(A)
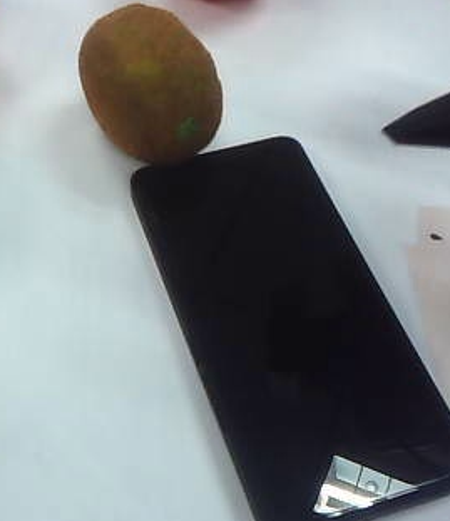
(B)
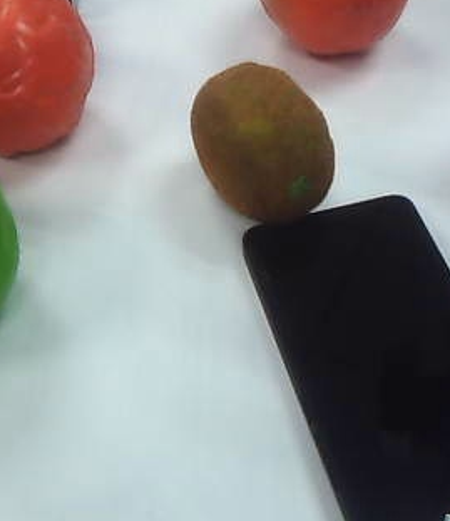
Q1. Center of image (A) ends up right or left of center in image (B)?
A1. right

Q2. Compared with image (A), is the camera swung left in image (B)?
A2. yes

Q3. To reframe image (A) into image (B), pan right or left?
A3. left

